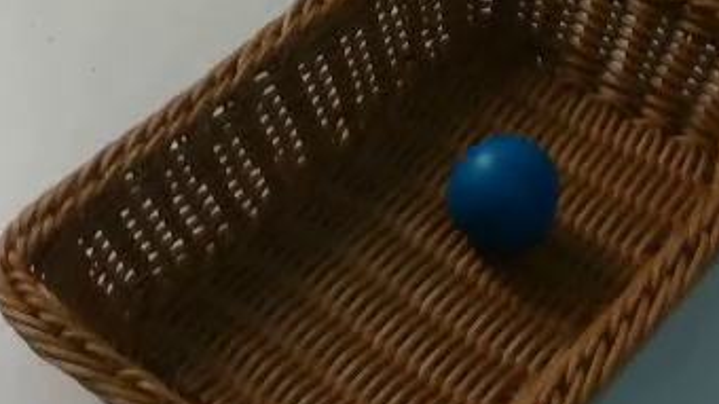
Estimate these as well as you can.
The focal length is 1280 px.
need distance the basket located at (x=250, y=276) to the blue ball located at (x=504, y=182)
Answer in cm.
10.7 cm
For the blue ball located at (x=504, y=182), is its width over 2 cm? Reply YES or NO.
YES
